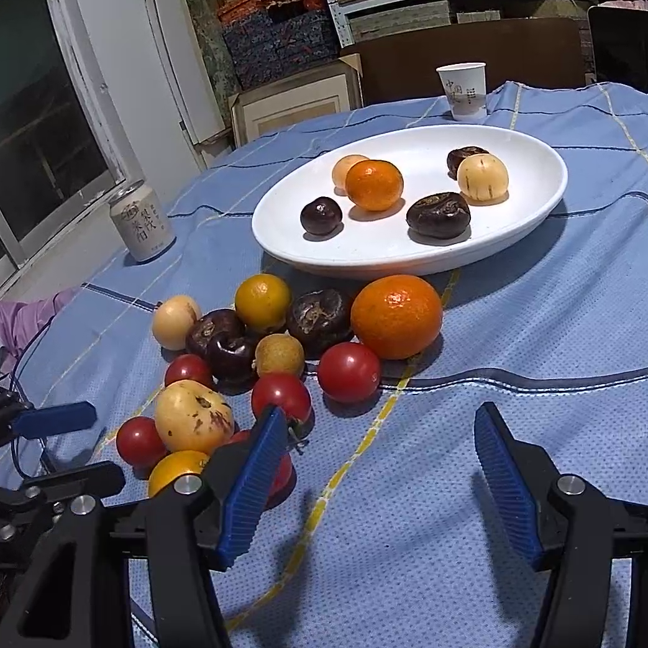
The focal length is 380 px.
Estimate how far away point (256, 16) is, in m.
1.268
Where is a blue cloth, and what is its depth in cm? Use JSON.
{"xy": [409, 594], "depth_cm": 10.7}
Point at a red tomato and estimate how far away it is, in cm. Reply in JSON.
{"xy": [346, 367], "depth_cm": 17.3}
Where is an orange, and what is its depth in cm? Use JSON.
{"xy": [398, 311], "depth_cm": 17.7}
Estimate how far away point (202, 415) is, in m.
0.156
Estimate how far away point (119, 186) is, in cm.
120.6
